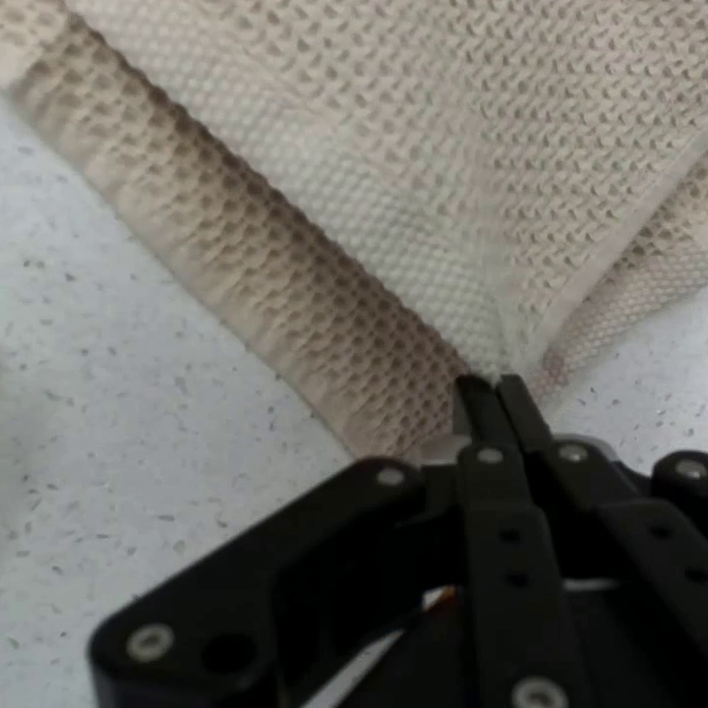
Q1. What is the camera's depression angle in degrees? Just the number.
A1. 65

